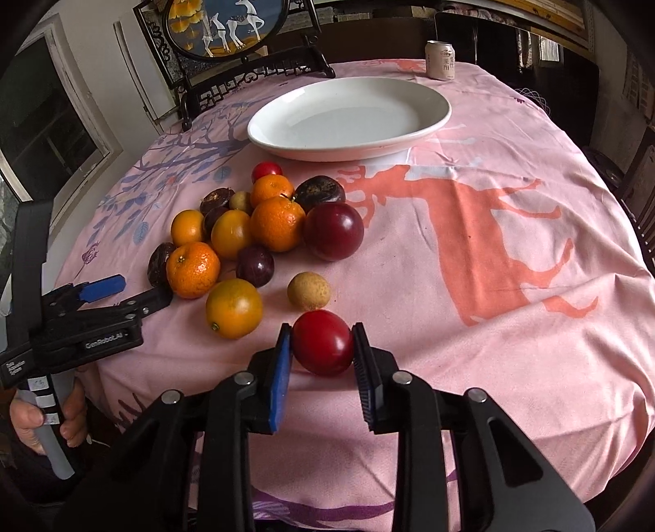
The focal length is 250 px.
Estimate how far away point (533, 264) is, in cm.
13.4
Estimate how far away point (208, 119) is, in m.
0.469
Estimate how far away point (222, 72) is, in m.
0.449
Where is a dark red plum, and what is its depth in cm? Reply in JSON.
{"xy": [334, 231], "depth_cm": 15.2}
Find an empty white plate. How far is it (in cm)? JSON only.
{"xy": [348, 118], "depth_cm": 28.8}
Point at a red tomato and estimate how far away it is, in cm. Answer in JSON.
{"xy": [323, 341], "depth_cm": 10.5}
